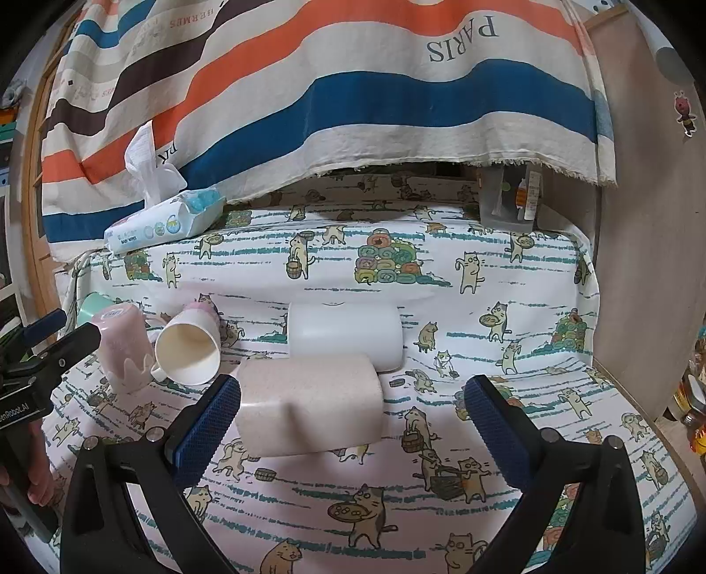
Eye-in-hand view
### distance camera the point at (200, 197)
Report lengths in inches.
~13.6in

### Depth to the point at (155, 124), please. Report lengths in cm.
~30.6cm

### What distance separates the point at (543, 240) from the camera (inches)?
~10.9in

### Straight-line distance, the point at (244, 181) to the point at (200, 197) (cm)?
~7.2cm

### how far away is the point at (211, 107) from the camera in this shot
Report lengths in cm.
~28.9cm

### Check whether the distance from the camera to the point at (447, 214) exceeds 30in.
no

